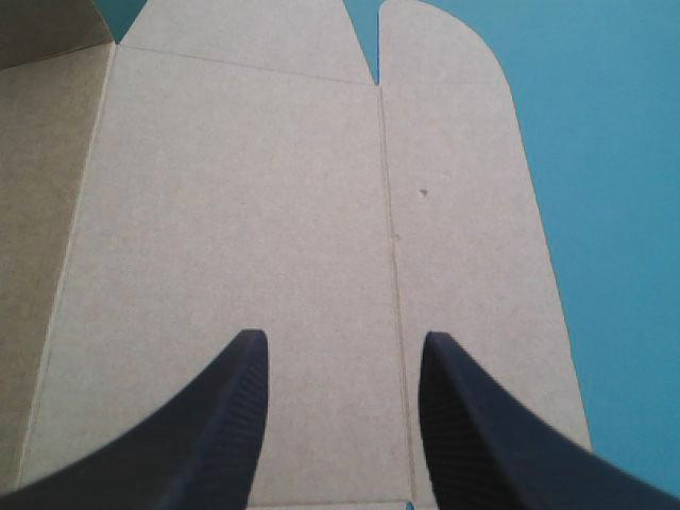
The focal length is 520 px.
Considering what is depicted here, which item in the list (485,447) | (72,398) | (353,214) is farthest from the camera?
(353,214)

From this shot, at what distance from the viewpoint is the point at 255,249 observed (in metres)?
0.32

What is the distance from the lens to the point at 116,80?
368 millimetres

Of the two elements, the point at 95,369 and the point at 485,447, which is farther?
the point at 95,369

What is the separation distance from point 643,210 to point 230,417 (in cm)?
35.8

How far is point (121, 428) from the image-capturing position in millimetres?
267

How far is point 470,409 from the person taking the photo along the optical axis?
0.281 feet

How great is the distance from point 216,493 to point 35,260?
0.27 meters

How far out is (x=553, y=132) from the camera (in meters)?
0.39

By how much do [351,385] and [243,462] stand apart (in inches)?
7.87

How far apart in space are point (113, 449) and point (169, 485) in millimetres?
14

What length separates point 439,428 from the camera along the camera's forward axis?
10.4cm

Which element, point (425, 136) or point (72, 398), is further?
point (425, 136)

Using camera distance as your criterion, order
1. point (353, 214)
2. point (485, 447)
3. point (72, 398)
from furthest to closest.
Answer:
point (353, 214), point (72, 398), point (485, 447)

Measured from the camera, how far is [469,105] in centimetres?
39.1

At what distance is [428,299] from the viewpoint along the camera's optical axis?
32.0cm

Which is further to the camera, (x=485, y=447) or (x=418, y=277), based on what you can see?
(x=418, y=277)

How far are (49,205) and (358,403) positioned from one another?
217 millimetres

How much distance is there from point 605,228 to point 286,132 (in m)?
0.23

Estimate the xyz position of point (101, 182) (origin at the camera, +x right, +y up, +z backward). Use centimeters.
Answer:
(-14.8, 3.0, -33.0)

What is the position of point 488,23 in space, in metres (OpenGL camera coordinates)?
(0.121, 0.168, -0.430)

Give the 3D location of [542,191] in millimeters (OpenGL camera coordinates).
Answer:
(139, 26, -362)

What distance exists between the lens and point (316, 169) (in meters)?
0.35
